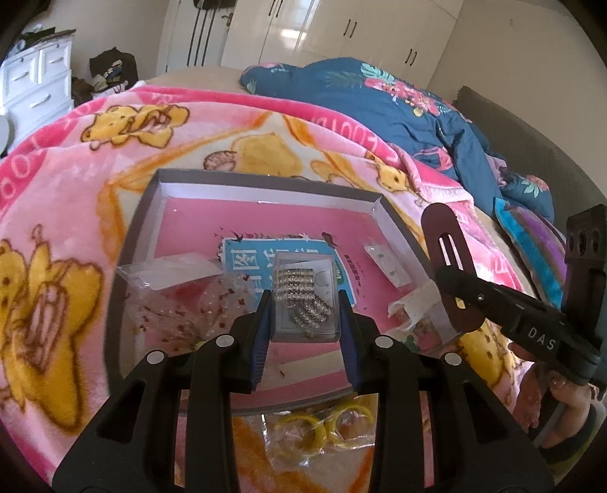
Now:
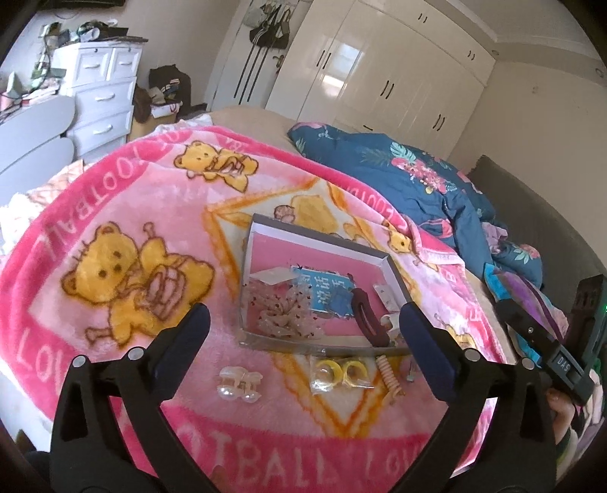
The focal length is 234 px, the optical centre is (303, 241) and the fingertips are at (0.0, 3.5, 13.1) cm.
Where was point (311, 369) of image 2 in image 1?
[268, 435]
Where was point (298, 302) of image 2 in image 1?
[223, 312]
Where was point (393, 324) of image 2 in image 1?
[410, 315]
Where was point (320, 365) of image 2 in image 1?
[283, 425]
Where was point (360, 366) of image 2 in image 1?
[361, 412]
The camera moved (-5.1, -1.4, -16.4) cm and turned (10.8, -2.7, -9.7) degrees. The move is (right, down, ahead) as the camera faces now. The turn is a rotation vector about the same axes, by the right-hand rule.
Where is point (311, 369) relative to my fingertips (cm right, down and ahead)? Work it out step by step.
Match in image 1: (268, 435)
Lens distortion: too large to triangulate
Depth ~ 25.2 cm
Right of the camera ~ 1.0 cm
Down from the camera ~ 15.5 cm
From the fingertips = (right, down, depth) - fingertips = (1.0, 15.5, 25.2) - (0.0, 3.5, 13.1) = (1.0, 12.0, 12.1) cm
Between the fingers? no
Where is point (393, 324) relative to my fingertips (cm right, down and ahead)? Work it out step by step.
Match in image 1: (410, 315)
Lens distortion: significant, but it mostly cancels in the depth
Corrected for the turn = (410, 315) rotated by (-10.8, 2.7, 9.7) degrees = (415, 390)
Parallax in y = 390 - 324 = 66 px
Pixels from centre = 390 - 241 = 149 px
Depth = (focal length * move down - pixels from centre * move ahead) / parallax = (234 * (-1.4) - 149 * (-16.4)) / 66 = (-327.6 - (-2443.6)) / 66 = 2116 / 66 = 32.1 cm
Right of the camera ~ 13.7 cm
Down from the camera ~ 12.6 cm
From the fingertips = (right, down, depth) - fingertips = (13.7, 12.6, 32.1) - (0.0, 3.5, 13.1) = (13.7, 9.1, 19.0) cm
Between the fingers? no
